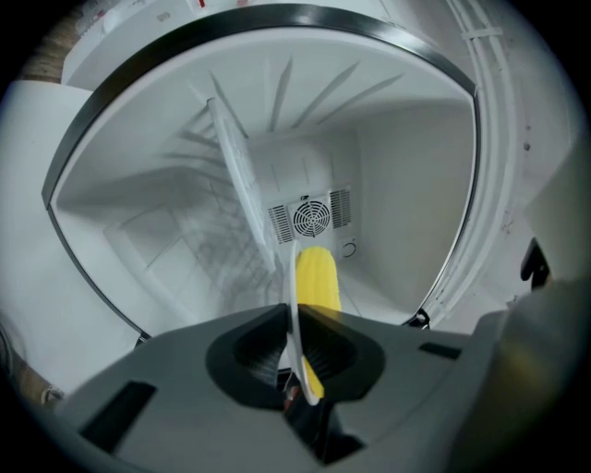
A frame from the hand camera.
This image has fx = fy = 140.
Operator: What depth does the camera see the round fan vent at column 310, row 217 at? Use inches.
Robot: 11
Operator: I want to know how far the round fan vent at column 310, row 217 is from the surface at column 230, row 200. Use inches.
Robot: 6
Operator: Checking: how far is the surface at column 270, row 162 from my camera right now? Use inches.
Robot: 9
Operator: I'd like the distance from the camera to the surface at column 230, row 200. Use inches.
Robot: 10
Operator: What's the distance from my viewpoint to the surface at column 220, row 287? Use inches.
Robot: 12
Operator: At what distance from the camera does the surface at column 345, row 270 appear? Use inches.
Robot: 15
